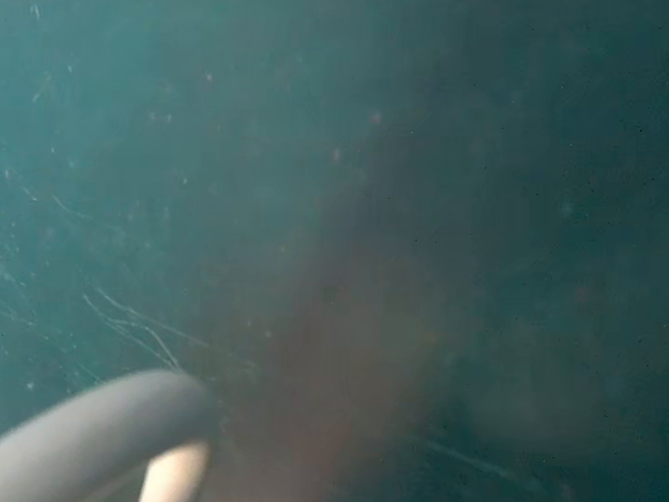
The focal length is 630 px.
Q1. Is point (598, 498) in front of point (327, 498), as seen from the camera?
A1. Yep.

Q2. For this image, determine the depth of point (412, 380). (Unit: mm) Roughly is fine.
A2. Judging by eye, point (412, 380) is 89 mm from the camera.

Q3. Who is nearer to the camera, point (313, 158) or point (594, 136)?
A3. Comparing point (313, 158) and point (594, 136), the smaller distance from the camera belongs to point (594, 136).

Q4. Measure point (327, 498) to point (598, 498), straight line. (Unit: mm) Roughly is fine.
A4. Point (327, 498) and point (598, 498) sit about 40 mm from each other.

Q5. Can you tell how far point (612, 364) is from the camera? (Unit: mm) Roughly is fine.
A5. Point (612, 364) appears at a camera distance of 74 mm.

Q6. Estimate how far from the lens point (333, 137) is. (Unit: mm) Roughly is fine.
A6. Relative to the camera, point (333, 137) sits at a depth of 94 mm.

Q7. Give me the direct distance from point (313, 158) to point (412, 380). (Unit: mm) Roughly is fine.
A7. The distance of point (313, 158) from point (412, 380) is about 33 mm.

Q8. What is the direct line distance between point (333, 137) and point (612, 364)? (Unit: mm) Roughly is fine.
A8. Point (612, 364) lies at a distance from point (333, 137) of about 44 mm.

